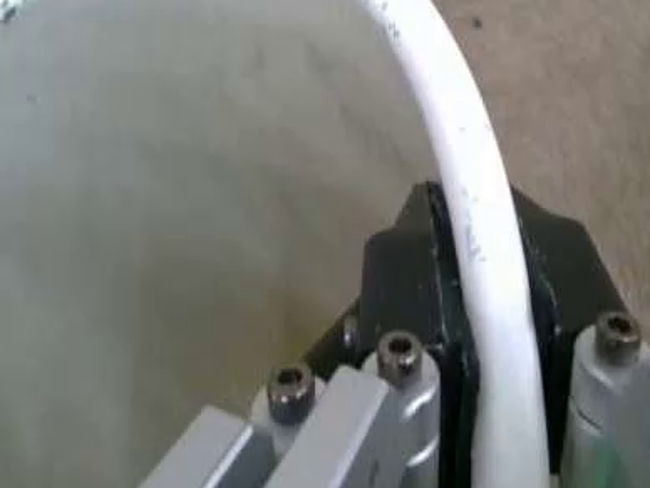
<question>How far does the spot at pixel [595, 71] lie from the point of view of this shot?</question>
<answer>around 389 mm</answer>
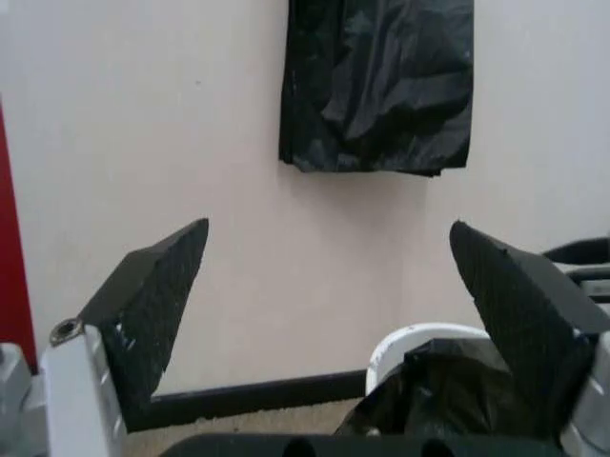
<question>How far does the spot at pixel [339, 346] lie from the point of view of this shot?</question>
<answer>around 677 mm</answer>
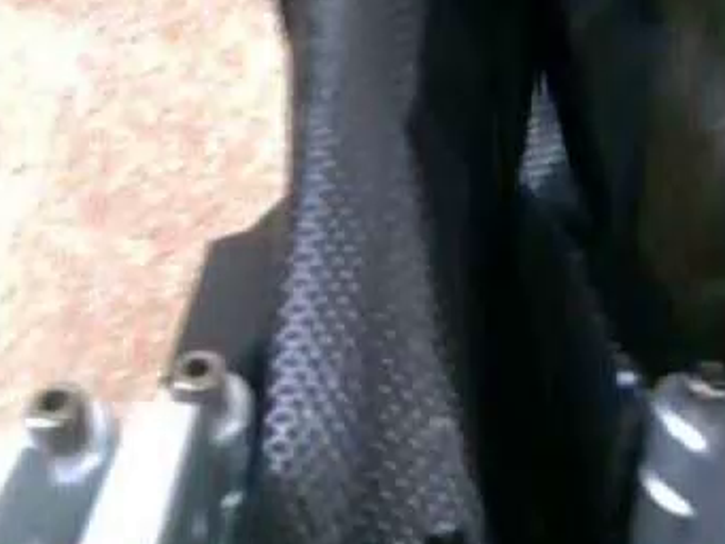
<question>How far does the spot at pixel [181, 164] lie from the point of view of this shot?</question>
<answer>around 374 mm</answer>
